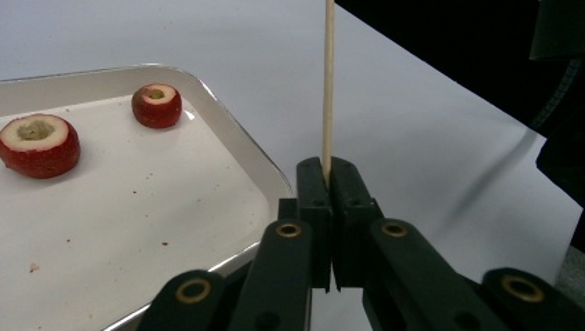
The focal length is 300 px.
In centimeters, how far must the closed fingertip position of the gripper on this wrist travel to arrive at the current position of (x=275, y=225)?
4.5

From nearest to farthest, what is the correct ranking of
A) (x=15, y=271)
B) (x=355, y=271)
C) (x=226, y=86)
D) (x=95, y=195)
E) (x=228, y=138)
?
(x=355, y=271), (x=15, y=271), (x=95, y=195), (x=228, y=138), (x=226, y=86)

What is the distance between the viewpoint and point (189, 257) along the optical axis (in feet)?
0.459

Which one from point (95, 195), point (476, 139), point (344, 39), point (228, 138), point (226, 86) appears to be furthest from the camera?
point (344, 39)

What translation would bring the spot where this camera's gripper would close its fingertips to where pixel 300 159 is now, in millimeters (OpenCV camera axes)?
(-5, -12, 97)

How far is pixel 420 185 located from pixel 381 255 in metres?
0.180

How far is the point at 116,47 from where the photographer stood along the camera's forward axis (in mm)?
240

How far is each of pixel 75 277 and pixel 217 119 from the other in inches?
4.53

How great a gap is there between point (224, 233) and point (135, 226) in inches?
1.64

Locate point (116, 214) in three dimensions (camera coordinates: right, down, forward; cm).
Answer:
(-8.5, 2.4, 14.4)

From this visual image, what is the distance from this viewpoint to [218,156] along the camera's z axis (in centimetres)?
18.7

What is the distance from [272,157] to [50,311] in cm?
13.4

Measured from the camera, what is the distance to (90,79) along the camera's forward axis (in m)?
0.184

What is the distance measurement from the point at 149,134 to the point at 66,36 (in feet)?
0.427

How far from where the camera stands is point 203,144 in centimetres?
19.0

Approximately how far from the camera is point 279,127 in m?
0.228

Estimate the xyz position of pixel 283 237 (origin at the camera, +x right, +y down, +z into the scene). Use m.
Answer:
(-0.002, 0.016, 0.068)

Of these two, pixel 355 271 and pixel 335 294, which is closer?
pixel 355 271

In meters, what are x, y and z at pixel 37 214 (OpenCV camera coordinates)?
(-0.115, 0.022, 0.134)

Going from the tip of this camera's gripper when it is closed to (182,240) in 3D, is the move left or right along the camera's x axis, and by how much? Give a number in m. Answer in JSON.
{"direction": "left", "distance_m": 0.063}

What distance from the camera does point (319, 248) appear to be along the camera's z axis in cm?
7.7

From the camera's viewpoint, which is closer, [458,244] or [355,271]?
[355,271]

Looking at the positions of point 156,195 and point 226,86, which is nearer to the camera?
point 156,195

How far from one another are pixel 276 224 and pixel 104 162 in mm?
134

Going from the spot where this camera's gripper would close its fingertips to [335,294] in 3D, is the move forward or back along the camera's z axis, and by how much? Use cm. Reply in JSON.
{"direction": "forward", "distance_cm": 3.5}

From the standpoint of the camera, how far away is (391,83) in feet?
1.093

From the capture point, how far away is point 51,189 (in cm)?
14.3
